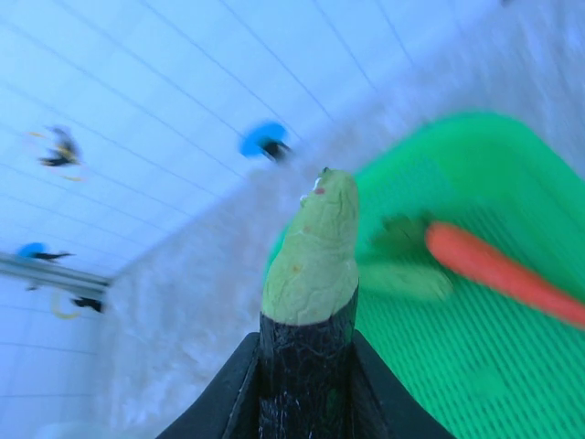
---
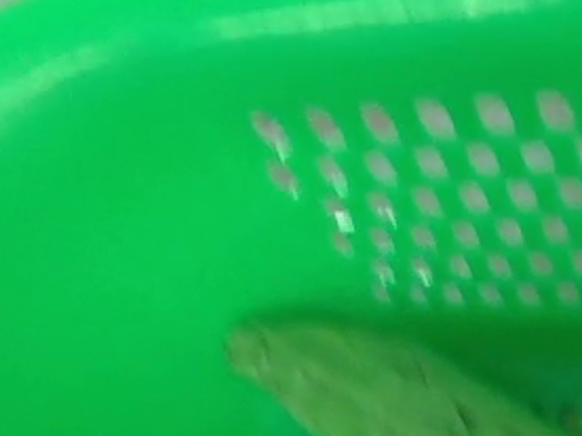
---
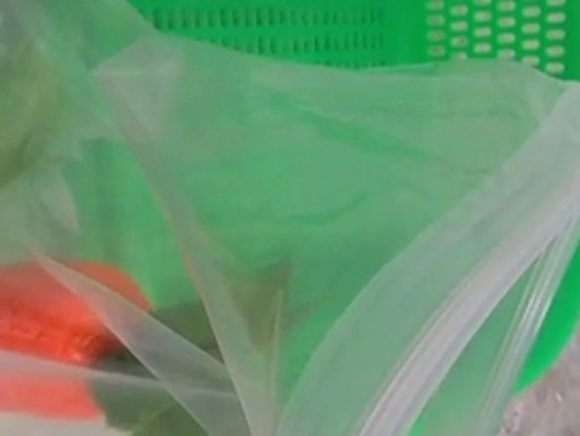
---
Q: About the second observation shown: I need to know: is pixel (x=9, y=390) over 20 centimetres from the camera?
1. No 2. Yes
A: 1.
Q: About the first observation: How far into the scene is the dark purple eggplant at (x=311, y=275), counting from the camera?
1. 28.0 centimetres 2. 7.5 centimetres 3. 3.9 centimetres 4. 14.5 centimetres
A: 2.
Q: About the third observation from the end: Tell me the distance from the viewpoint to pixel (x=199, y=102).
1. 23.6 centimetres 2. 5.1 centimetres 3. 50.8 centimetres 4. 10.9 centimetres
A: 3.
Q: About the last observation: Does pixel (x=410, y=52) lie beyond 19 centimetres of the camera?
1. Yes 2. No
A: 1.
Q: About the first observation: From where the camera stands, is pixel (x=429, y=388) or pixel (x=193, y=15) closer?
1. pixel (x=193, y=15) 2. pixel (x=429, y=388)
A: 2.
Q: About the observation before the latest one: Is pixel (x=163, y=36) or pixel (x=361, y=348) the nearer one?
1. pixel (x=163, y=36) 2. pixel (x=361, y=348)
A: 1.
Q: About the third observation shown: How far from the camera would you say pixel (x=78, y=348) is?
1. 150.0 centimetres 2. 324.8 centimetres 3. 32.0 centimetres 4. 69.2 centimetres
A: 3.
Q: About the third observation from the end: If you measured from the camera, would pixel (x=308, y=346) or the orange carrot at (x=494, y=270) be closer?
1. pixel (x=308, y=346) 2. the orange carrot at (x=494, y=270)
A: 1.
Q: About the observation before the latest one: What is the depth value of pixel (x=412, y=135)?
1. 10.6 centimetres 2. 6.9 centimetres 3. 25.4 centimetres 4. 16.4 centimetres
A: 1.
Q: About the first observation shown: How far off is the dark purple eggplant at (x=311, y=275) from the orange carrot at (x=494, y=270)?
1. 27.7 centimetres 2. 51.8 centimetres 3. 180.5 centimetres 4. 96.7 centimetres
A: 1.
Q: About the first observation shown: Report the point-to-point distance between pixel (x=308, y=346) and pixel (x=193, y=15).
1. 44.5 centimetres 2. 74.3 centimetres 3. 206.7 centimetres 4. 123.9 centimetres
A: 1.
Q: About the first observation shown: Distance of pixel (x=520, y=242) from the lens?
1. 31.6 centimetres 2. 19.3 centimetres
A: 1.
